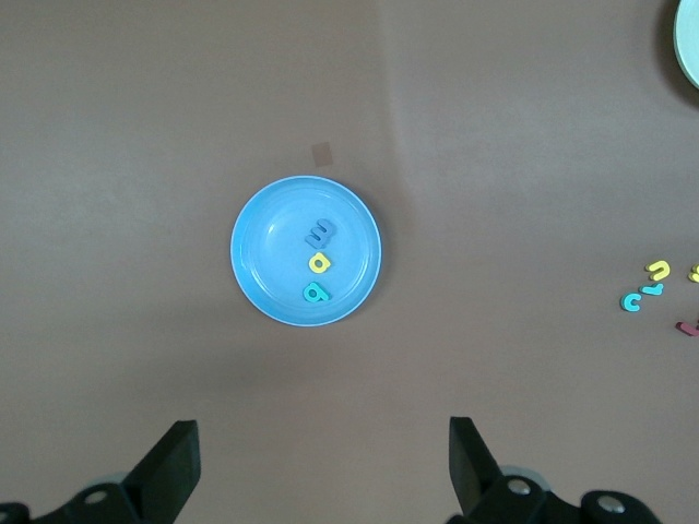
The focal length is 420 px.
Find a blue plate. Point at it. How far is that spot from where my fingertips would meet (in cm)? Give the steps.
Where the fingertips would meet: at (326, 426), depth ≈ 16.4 cm
Blue plate: at (307, 240), depth ≈ 57.0 cm
Forward = object depth - fingertip depth = 57.0 - 16.4 = 40.6 cm
Right of the fingertips ≈ -5.1 cm
Down from the fingertips ≈ -9.7 cm
Distance = √(forward² + right² + down²) = √(40.6² + (-5.1)² + (-9.7)²) = 42.1 cm
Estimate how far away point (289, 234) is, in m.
0.573
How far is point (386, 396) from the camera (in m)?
0.599
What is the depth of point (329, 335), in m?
0.592
